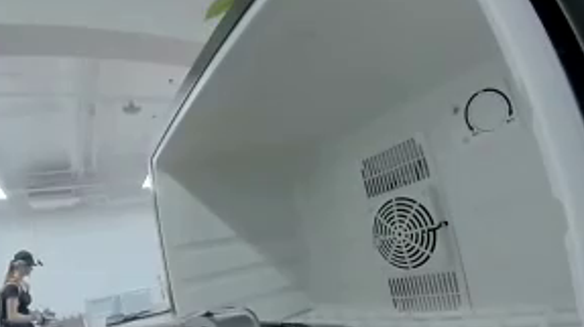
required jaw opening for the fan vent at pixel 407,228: 7 centimetres
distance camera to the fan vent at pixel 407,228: 32 centimetres
